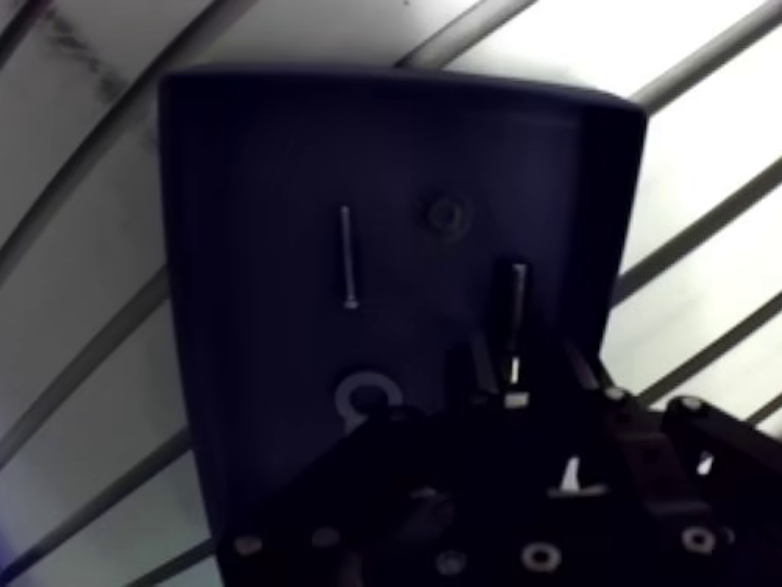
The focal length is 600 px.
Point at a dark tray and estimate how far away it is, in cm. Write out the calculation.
Location: (406, 145)
Endpoints: (174, 303), (609, 294)
Span in pixels = √((609 - 174)² + (303 - 294)²) = 435 px
True span ≈ 12.7 cm
Depth = focal length × true span / span in pixels = 600 × 12.7 / 435 = 17.5 cm
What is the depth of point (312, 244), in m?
0.179
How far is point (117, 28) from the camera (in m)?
0.152
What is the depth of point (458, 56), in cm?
16.3
